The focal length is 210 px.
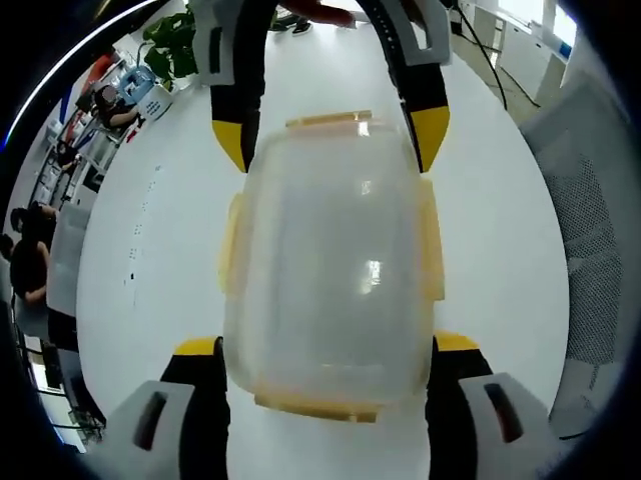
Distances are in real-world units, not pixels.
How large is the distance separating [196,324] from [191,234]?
10.6 cm

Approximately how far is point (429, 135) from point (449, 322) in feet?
0.45

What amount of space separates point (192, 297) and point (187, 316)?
0.078 feet

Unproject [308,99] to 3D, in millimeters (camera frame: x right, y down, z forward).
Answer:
(-22, -196, 248)

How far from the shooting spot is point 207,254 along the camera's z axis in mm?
204

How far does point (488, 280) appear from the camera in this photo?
0.14 metres

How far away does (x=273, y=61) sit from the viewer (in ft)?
1.08

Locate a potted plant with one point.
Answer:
[170,45]

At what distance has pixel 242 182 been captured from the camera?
22.2 centimetres

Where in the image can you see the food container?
(329,265)

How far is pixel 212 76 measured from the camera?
0.07 meters

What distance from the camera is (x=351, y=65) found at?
264mm

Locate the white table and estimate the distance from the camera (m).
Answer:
(161, 250), 0.226 m

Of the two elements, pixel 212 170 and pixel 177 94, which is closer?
pixel 212 170

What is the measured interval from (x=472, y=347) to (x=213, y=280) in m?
0.22

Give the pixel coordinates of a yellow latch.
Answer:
(318, 402)

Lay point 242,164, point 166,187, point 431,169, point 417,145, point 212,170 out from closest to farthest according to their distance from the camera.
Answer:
point 417,145 < point 242,164 < point 431,169 < point 212,170 < point 166,187

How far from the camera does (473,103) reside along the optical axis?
194 mm

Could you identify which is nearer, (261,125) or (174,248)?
(174,248)

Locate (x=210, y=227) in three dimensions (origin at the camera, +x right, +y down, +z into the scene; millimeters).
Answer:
(-128, -14, 214)

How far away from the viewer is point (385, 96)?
22.3cm
